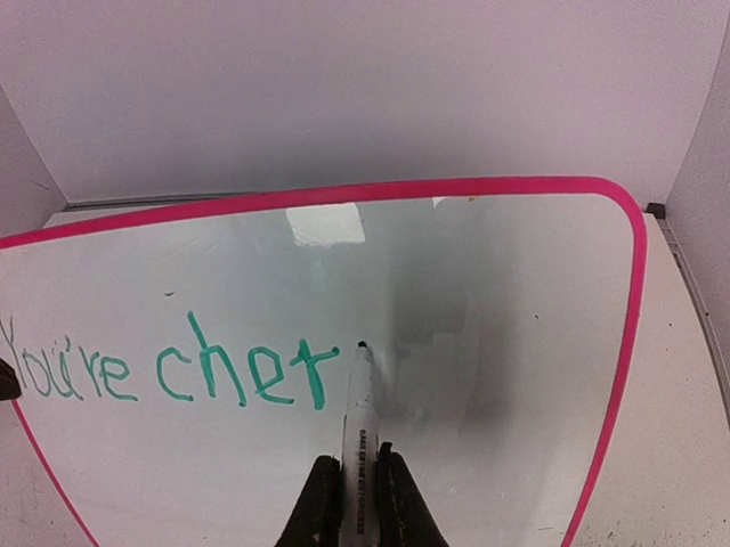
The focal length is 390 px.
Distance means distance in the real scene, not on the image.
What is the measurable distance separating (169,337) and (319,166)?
0.456 m

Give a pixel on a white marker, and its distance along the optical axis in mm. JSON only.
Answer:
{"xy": [359, 416], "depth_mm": 103}

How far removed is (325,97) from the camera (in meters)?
0.476

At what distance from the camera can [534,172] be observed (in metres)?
0.503

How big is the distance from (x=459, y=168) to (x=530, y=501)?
45.3 cm

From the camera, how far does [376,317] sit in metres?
0.142

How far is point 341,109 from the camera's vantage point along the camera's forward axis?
0.488 metres

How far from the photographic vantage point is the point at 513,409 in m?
0.146

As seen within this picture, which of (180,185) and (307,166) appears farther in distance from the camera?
(180,185)

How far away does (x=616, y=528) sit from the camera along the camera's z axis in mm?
227

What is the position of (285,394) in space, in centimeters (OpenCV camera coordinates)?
(-2.9, 4.9, 15.5)

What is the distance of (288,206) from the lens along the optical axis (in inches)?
5.25

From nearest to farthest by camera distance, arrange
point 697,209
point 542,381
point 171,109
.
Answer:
point 542,381
point 697,209
point 171,109

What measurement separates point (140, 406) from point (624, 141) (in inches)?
23.09

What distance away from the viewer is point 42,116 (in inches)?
21.50

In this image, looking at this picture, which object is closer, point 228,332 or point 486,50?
point 228,332

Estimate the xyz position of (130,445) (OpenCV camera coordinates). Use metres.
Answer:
(-0.123, 0.092, 0.175)

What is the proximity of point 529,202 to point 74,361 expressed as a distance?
0.220m
